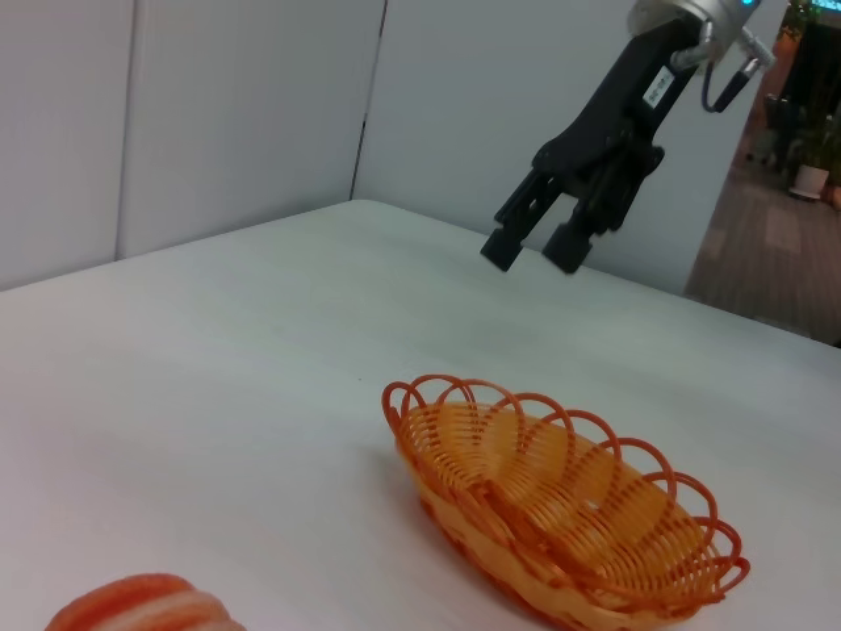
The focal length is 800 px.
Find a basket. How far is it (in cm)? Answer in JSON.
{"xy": [588, 539], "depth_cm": 37.3}
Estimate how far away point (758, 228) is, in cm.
334.9
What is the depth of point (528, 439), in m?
0.411
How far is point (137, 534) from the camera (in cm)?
32.4
